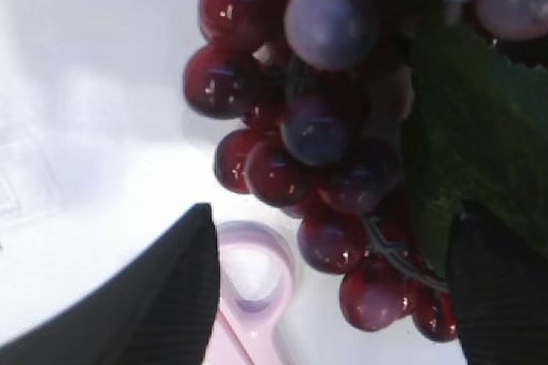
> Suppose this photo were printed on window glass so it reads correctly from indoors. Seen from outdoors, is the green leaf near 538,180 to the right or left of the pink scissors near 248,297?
Left
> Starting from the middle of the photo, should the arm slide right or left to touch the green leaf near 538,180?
Right
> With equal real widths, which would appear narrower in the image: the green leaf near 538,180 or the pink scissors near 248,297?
The pink scissors
